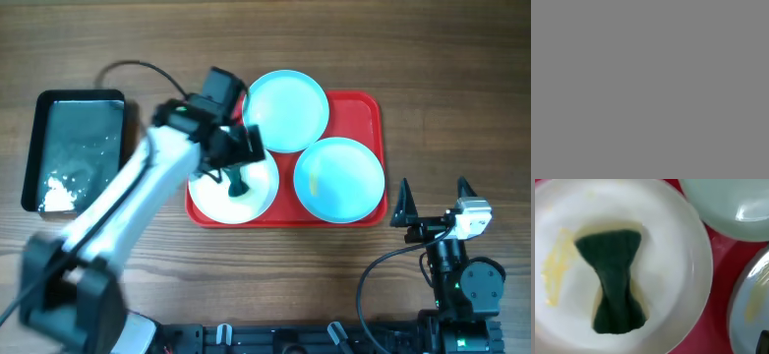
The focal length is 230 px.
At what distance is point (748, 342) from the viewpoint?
10.19 inches

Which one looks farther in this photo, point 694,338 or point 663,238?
point 694,338

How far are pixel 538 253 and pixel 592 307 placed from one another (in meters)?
0.067

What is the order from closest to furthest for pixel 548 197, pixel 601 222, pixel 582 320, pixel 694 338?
1. pixel 548 197
2. pixel 601 222
3. pixel 582 320
4. pixel 694 338

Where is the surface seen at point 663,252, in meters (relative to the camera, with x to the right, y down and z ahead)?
(0.010, -0.013, 0.211)

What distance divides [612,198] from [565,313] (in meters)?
0.111

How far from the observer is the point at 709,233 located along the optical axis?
8.66 inches

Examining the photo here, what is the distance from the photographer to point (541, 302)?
19.8 cm

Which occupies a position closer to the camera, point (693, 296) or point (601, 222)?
point (601, 222)

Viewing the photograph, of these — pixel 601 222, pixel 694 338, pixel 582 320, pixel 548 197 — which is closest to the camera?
pixel 548 197

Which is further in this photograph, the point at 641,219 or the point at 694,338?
the point at 694,338

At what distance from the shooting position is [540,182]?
172mm

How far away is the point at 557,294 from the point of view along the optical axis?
200 millimetres

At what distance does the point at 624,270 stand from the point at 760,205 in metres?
0.147

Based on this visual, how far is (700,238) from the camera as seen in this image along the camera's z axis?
0.674 feet

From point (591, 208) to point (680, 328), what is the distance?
0.136 m

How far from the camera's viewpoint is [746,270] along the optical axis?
0.772 feet

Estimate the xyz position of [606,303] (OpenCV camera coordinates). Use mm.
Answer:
(-37, 30, 187)

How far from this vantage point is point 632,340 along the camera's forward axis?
0.229m

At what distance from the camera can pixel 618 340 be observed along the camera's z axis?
0.226 m

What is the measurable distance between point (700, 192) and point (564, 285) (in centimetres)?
14.5

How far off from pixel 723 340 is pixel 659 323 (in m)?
0.084

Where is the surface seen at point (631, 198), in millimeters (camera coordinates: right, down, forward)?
(-17, -56, 186)
